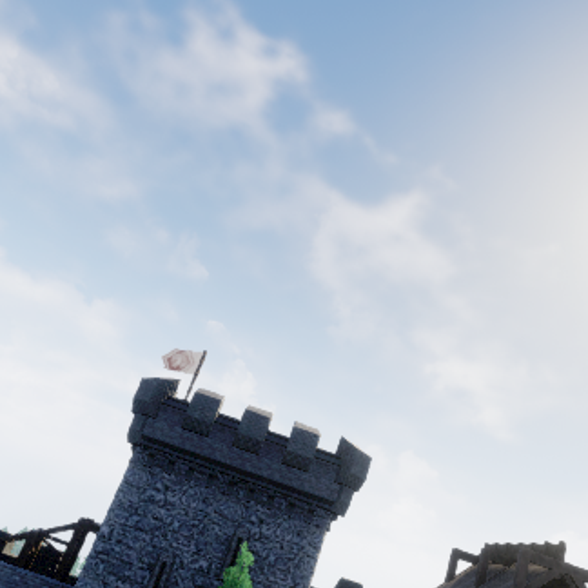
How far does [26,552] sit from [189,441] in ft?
34.1

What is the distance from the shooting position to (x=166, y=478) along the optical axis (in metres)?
27.1

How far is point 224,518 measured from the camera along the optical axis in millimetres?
26540

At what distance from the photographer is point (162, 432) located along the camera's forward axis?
90.1 feet

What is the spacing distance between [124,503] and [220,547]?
15.9 ft

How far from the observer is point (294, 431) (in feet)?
90.5

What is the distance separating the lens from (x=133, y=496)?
26598 millimetres

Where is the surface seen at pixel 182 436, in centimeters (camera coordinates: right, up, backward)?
(-525, -724, -2748)

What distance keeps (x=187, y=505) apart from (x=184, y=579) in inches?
126

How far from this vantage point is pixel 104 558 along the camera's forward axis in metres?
25.4

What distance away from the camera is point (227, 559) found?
2568cm

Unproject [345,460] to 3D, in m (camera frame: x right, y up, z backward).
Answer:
(2.57, -8.50, -27.51)

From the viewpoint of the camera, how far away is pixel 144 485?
88.1ft

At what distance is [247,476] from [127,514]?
5652 millimetres

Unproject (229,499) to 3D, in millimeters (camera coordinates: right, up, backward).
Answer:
(-2983, -10162, -26901)

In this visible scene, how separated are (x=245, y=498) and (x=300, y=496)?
2.57m

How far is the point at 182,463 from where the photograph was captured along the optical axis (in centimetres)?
2741

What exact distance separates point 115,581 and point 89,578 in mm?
1103
